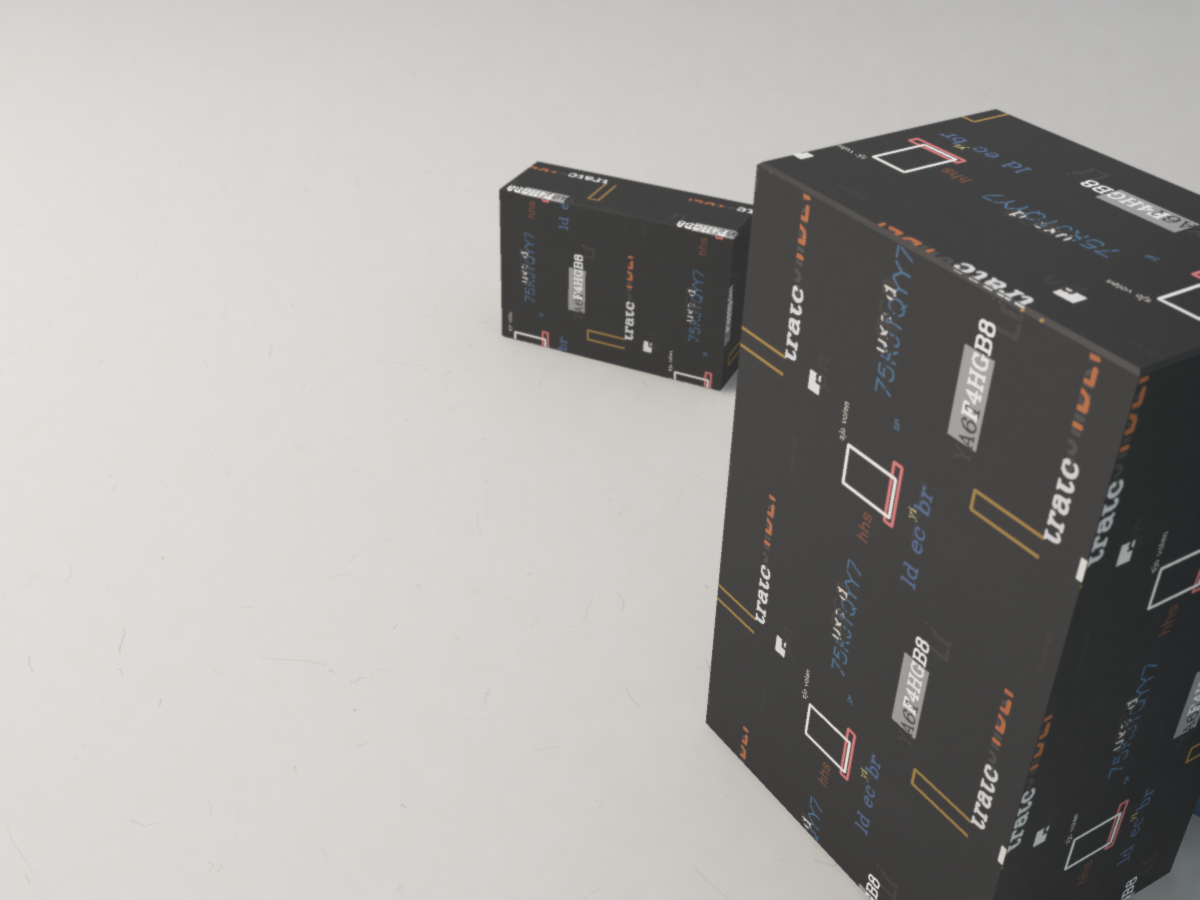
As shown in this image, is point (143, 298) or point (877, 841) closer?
point (877, 841)

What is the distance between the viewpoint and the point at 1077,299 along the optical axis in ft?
0.748

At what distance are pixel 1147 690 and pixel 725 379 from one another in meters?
0.258

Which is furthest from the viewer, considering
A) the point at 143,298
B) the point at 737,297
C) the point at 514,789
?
the point at 143,298

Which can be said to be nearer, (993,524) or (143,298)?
(993,524)

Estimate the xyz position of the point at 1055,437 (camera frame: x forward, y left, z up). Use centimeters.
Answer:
(22.7, -7.6, 0.2)

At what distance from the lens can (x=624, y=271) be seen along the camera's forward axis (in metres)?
0.497

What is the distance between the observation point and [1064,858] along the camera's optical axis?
286 millimetres

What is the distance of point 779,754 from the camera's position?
334 mm

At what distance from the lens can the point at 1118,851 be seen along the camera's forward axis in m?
0.301

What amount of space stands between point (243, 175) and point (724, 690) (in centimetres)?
42.4

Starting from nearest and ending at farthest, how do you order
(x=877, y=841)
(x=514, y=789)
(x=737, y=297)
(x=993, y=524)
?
(x=993, y=524) < (x=877, y=841) < (x=514, y=789) < (x=737, y=297)

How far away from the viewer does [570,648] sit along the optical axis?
38.7cm

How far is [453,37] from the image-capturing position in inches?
33.67

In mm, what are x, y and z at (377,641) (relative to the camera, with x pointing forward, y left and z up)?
(388, 63, -54)

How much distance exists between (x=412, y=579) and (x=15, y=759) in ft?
0.390

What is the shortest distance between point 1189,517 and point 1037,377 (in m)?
0.042

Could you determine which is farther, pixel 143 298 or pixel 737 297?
pixel 143 298

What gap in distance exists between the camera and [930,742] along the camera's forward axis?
0.280 metres

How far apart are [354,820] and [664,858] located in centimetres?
7.6

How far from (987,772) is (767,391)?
90mm

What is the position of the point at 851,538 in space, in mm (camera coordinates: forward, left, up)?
(284, -52, -18)

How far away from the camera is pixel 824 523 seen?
29.1 cm
